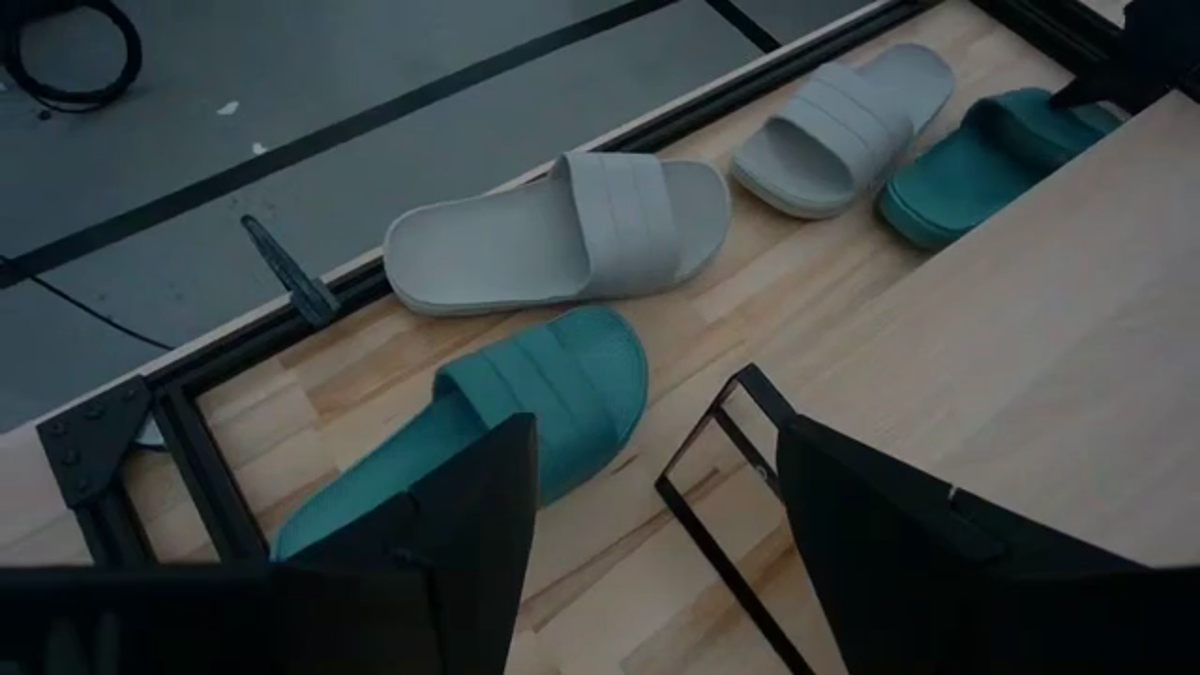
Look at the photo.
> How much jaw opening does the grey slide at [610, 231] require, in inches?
Probably around 3.7 in.
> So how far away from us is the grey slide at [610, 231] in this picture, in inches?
The camera is 16.4 in from the grey slide at [610, 231].
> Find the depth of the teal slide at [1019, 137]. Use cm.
Estimated at 51.9 cm.
